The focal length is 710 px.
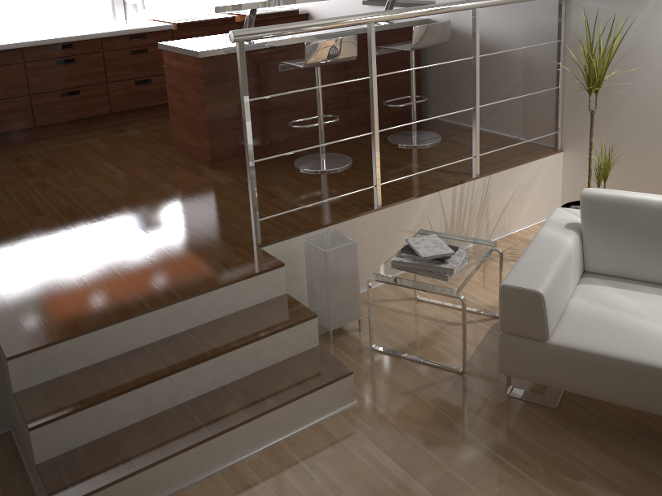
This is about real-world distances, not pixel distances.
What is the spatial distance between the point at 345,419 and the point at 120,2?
14.7 ft

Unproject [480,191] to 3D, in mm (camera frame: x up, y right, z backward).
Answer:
(342, 898, -4316)

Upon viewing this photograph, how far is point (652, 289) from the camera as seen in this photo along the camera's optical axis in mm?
3039

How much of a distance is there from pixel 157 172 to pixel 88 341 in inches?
78.5

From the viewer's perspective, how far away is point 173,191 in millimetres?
4308

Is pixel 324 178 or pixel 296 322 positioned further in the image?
pixel 324 178

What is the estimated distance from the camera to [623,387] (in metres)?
2.67

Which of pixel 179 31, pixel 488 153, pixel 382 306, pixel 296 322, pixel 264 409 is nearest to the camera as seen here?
pixel 264 409

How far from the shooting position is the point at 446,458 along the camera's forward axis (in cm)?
280

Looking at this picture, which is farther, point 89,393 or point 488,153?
point 488,153

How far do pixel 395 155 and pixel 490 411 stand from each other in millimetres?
2129

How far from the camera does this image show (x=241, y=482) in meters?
2.74

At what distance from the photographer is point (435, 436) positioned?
2909 mm

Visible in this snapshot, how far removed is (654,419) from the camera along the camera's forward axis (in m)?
2.93

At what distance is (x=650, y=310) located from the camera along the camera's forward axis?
288cm

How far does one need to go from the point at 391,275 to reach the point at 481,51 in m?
2.42

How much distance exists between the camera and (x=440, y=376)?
10.7ft

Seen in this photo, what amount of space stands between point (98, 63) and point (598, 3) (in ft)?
12.5

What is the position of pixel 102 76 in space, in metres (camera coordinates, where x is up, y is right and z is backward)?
(1.40, -1.88, -5.69)

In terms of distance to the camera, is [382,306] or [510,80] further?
[510,80]

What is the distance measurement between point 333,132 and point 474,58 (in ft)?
4.66

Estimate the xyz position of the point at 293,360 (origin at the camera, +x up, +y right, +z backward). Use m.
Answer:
(-0.47, -0.16, -3.15)

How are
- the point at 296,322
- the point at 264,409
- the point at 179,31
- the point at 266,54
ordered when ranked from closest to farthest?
the point at 264,409, the point at 296,322, the point at 266,54, the point at 179,31
